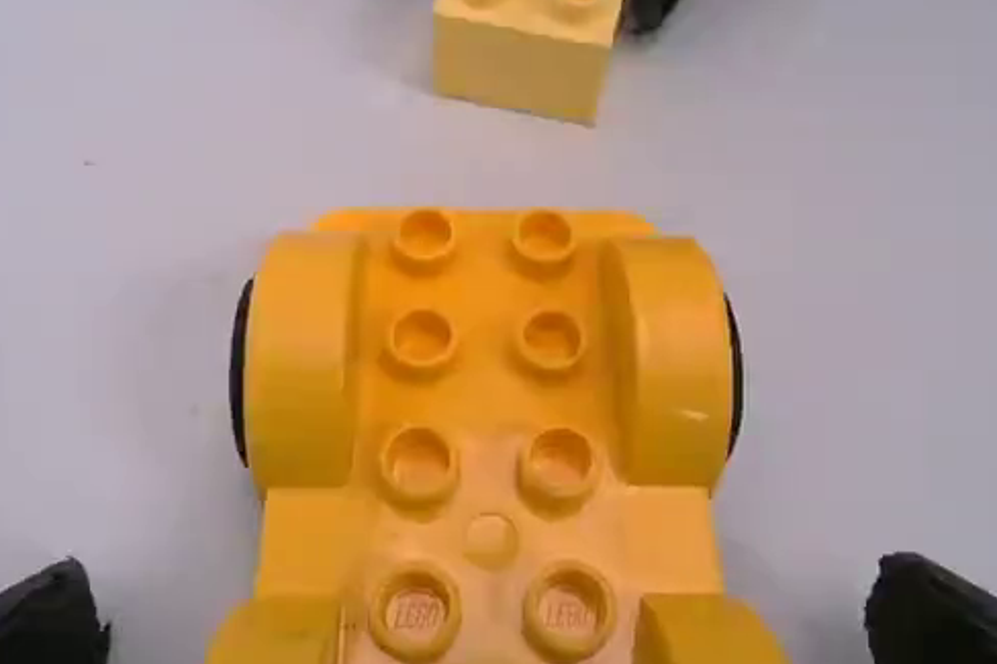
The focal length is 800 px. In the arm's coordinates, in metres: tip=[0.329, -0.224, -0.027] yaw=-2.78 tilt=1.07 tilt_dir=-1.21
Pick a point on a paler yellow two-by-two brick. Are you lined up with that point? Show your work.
Paler yellow two-by-two brick: pixel (532, 15)
Going straight down, the gripper lands at: (487, 601)
Offset right in the image ~ 0.010 m
Offset up in the image ~ 0.099 m
Image right, in the arm's axes = (cos(yaw), sin(yaw)) = (cos(-2.78), sin(-2.78)) = (-0.935, -0.354)
Image up, in the arm's axes = (-sin(yaw), cos(yaw)) = (0.354, -0.935)
Move = offset right * image right + offset up * image up = 0.010 * (-0.935, -0.354) + 0.099 * (0.354, -0.935) = (0.026, -0.096) m
Target = tip + move = (0.329, -0.224) + (0.026, -0.096) = (0.355, -0.320) m
Distance to move = sqrt(0.026**2 + (-0.096)**2) = 0.099 m
Lined up (within 0.02 m)? 0.099 >= 0.02, so no
